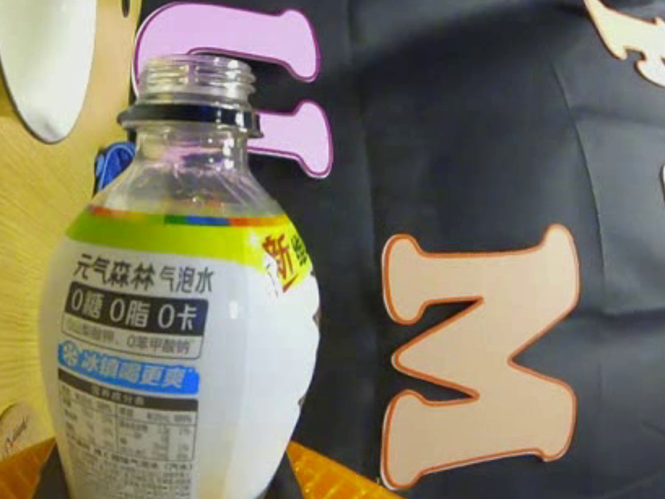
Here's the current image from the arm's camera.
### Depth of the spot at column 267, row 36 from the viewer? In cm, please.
around 75.1 cm

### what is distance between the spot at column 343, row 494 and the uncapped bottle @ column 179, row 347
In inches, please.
around 2.6 in

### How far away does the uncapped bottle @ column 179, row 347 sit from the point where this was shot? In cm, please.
around 8.9 cm

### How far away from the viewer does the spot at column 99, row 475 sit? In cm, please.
around 9.8 cm

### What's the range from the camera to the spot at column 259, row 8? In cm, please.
around 75.5 cm

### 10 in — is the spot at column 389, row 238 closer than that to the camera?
no

